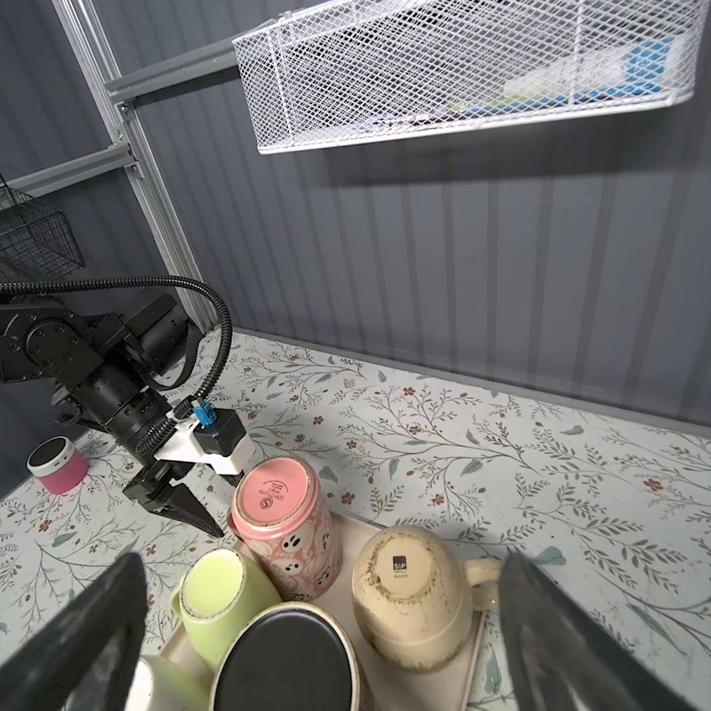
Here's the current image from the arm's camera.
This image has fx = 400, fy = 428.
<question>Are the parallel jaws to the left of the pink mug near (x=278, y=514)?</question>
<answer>no</answer>
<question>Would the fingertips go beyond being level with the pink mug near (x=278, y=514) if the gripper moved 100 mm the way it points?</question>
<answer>no</answer>
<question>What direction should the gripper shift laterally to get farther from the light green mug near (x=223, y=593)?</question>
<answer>right</answer>
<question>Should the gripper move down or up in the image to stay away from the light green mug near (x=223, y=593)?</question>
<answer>up</answer>
